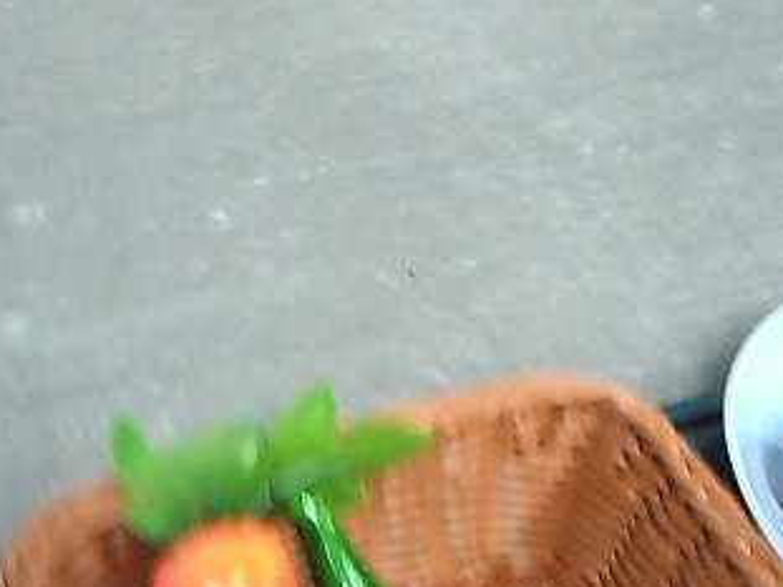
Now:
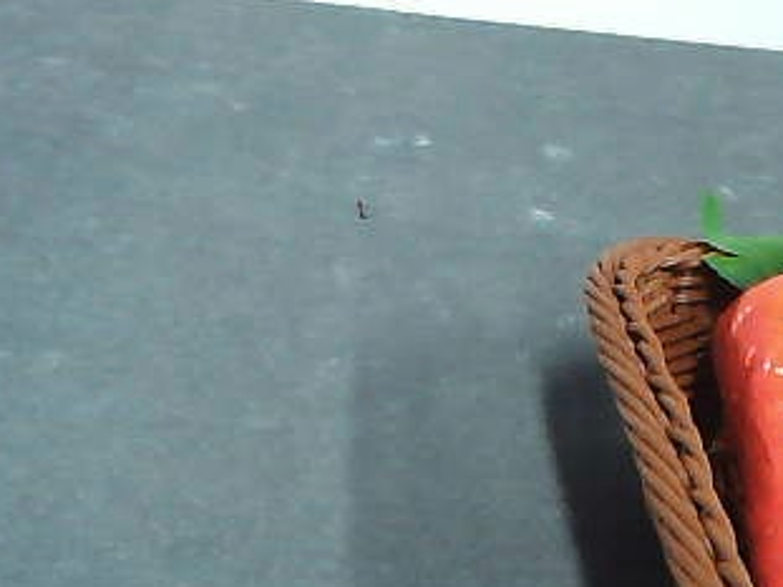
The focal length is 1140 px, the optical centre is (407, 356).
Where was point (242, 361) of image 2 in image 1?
out of view
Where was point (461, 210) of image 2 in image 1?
out of view
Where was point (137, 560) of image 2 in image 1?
out of view
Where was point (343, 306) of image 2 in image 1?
out of view
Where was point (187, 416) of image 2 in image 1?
out of view
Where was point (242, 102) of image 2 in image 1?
out of view
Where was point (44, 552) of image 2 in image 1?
out of view
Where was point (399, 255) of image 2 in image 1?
out of view
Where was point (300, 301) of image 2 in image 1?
out of view
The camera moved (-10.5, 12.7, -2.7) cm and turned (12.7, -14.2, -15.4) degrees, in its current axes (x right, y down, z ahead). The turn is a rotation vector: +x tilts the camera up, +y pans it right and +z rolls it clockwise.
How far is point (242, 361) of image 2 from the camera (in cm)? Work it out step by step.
In image 1: out of view, so can't triangulate
Depth ≈ 37.8 cm
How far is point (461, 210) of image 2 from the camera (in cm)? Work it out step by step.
In image 1: out of view, so can't triangulate
Depth ≈ 49.6 cm
